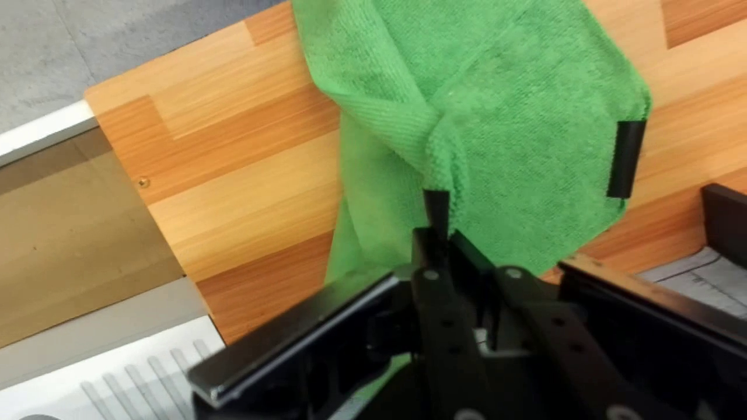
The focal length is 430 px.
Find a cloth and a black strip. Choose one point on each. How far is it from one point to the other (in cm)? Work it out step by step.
Cloth: pixel (486, 88), depth ≈ 24.0 cm
Black strip: pixel (631, 129), depth ≈ 24.2 cm
Gap in the image plane ≈ 8.6 cm
Depth gap = 24.2 − 24.0 = 0.2 cm
Total distance = √(gap in the image plane² + depth gap²) = √(8.6² + 0.2²) = 8.6 cm
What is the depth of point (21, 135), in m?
0.28
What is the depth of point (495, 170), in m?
0.25
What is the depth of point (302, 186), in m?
0.27
